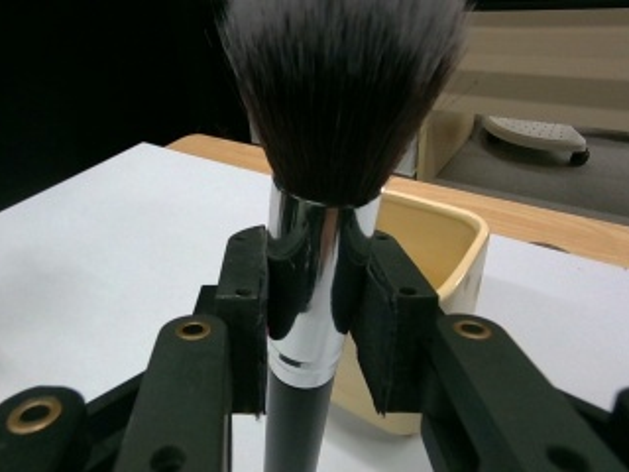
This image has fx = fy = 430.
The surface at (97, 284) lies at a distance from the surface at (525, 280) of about 0.36 meters.
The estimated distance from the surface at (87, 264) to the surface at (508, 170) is 1.63 meters.
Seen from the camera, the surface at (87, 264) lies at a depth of 0.39 meters.
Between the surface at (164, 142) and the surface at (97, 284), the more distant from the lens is the surface at (164, 142).
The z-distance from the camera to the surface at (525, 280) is 0.34 meters.
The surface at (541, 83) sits 1.23 meters from the camera.
